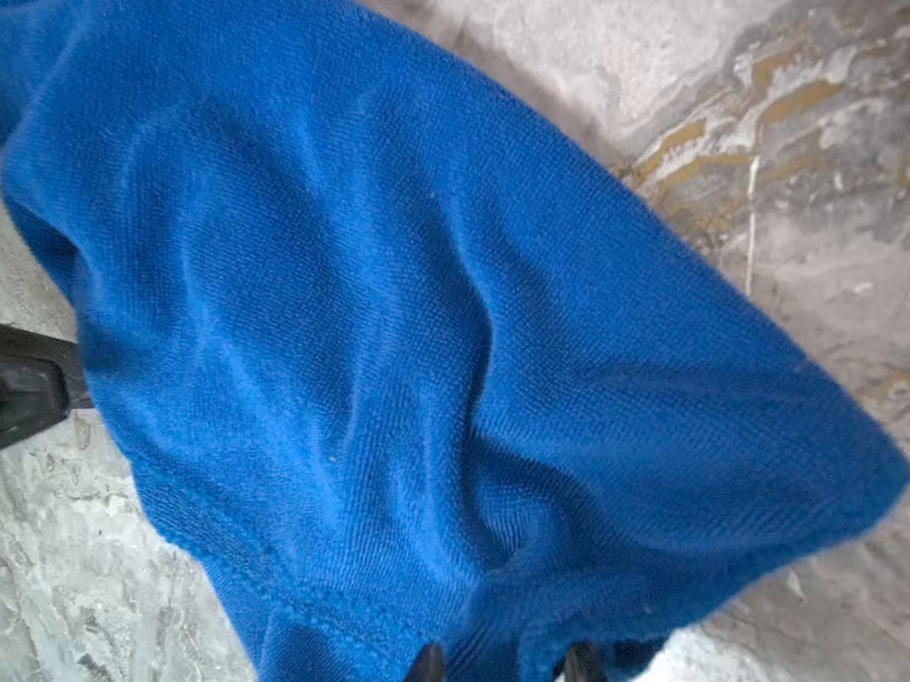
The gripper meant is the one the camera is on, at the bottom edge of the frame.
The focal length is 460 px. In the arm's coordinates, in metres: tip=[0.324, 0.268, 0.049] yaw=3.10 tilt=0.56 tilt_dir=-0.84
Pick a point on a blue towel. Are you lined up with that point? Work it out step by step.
Blue towel: pixel (462, 425)
Where the gripper would land: (520, 637)
Offset right in the picture ≈ -0.016 m
Offset up in the picture ≈ 0.044 m
Picture right, in the arm's axes = (cos(yaw), sin(yaw)) = (cos(3.10), sin(3.10)) = (-0.999, 0.042)
Picture up, in the arm's axes = (-sin(yaw), cos(yaw)) = (-0.042, -0.999)
Move = offset right * picture right + offset up * picture up = -0.016 * (-0.999, 0.042) + 0.044 * (-0.042, -0.999) = (0.014, -0.045) m
Target = tip + move = (0.324, 0.268) + (0.014, -0.045) = (0.338, 0.223) m
Length of the move = sqrt(0.014^2 + (-0.045)^2) = 0.047 m
Lined up (within 0.02 m)? 0.047 >= 0.02, so no
